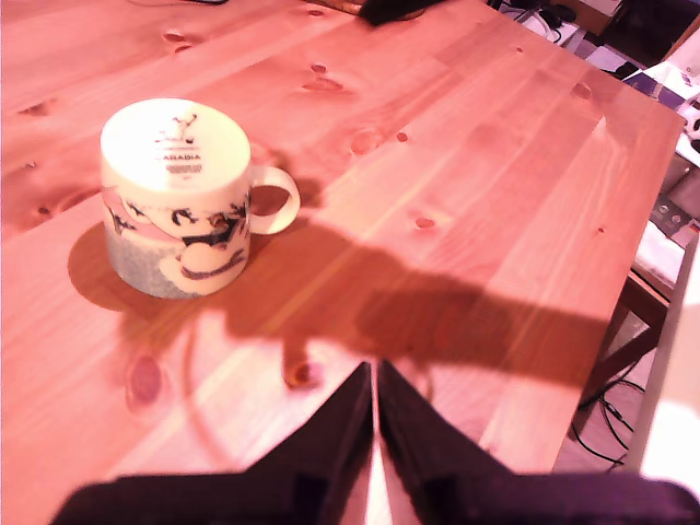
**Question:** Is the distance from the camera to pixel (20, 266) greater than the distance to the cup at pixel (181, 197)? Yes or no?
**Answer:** yes

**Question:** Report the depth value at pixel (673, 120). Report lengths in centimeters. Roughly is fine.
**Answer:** 60 cm or so.

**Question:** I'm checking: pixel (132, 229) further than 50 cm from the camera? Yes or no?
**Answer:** no

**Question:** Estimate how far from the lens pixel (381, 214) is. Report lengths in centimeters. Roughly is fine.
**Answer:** 38 cm.

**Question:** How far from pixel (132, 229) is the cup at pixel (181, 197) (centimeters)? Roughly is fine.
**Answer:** 3 cm

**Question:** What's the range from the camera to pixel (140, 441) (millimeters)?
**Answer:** Close to 242 mm.

